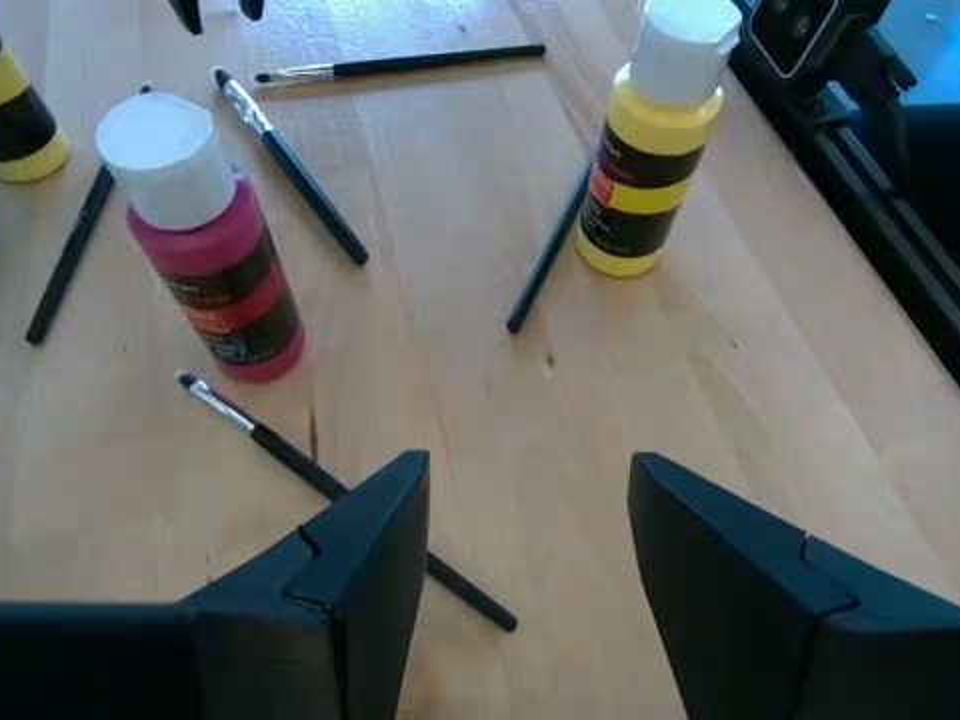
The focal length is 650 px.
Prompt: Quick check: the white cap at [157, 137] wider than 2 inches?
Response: Nope.

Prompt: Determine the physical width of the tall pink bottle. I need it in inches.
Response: 1.3 inches.

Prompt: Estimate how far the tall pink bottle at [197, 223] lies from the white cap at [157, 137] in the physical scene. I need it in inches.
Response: 0.9 inches.

